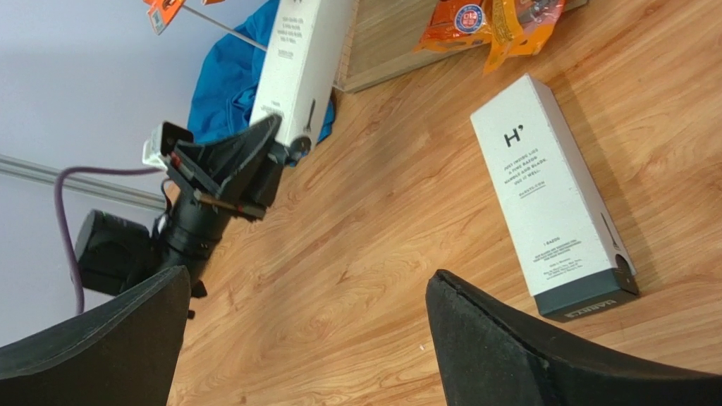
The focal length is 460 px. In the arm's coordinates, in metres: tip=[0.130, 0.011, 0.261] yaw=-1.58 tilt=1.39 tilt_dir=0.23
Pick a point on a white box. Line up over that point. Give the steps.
White box: pixel (567, 242)
Where the gripper would land: (621, 344)
Gap right in the picture ≈ -0.005 m
Gap up in the picture ≈ 0.064 m
Picture right, in the arm's axes = (cos(yaw), sin(yaw)) = (cos(-1.58), sin(-1.58)) = (-0.009, -1.000)
Picture up, in the arm's axes = (-sin(yaw), cos(yaw)) = (1.000, -0.009)
Move = gap right × picture right + gap up × picture up = -0.005 × (-0.009, -1.000) + 0.064 × (1.000, -0.009) = (0.064, 0.004) m
Target = tip + move = (0.130, 0.011) + (0.064, 0.004) = (0.194, 0.015) m
Distance to move = √(0.064² + 0.004²) = 0.064 m
Lined up to begin with (within 0.02 m)? 0.064 ≥ 0.02, so no
